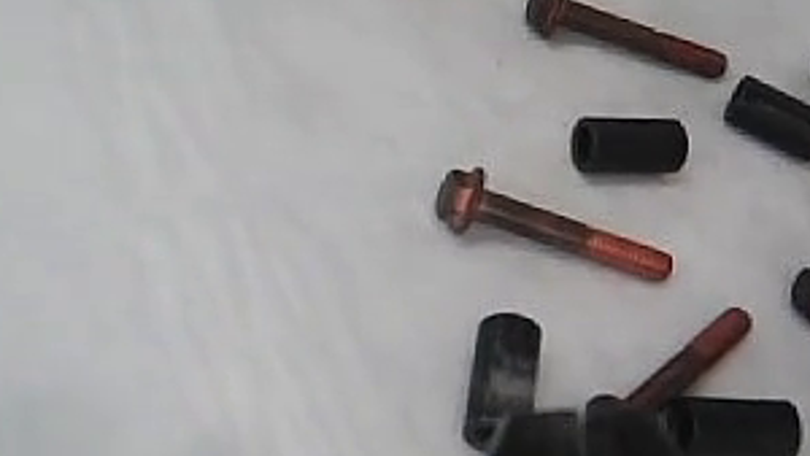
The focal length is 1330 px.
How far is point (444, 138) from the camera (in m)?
0.41
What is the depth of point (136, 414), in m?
0.32
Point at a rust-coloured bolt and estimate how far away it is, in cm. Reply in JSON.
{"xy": [465, 201], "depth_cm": 37.5}
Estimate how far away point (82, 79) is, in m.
0.37
